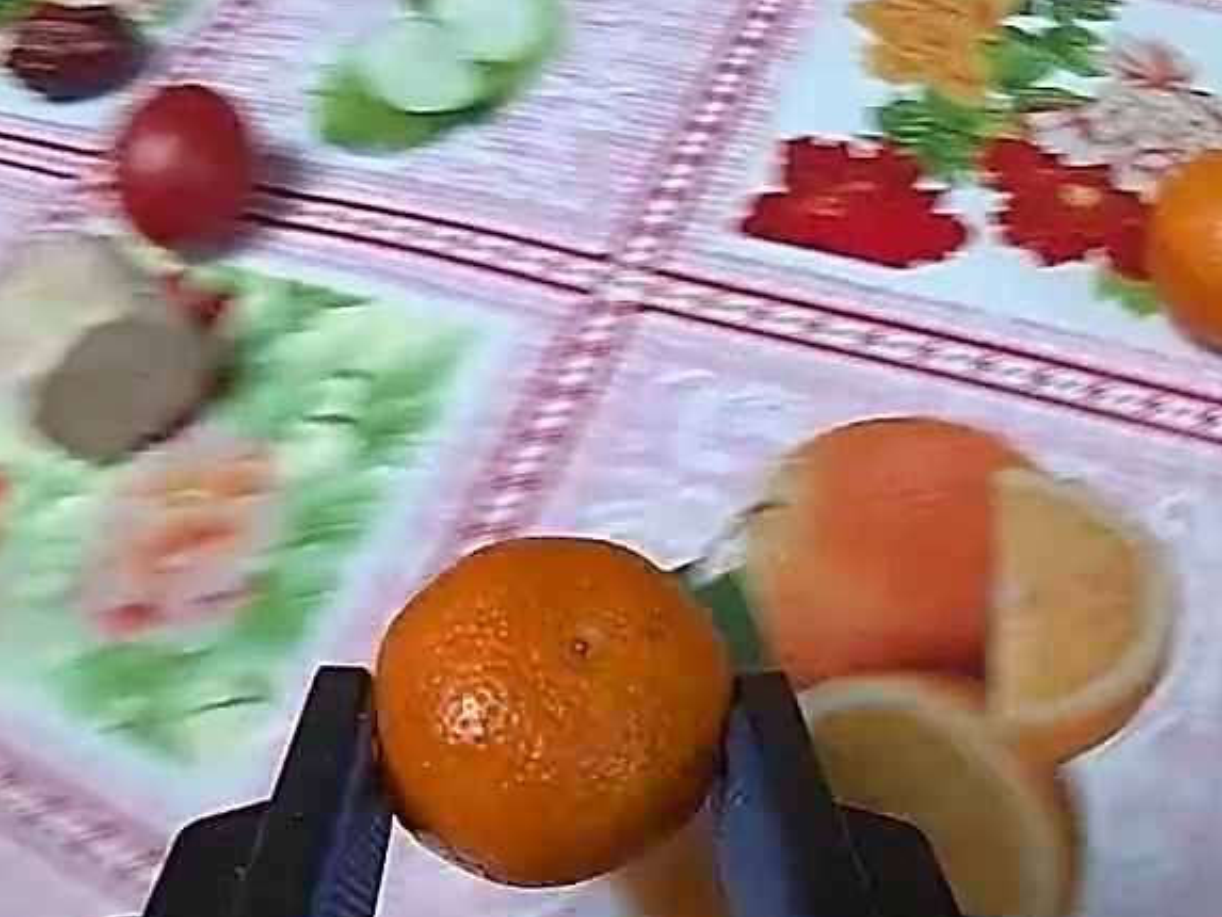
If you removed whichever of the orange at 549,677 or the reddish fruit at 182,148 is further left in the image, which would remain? the orange
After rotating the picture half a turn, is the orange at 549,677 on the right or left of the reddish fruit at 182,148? left
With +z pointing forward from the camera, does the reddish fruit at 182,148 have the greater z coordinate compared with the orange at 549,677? yes
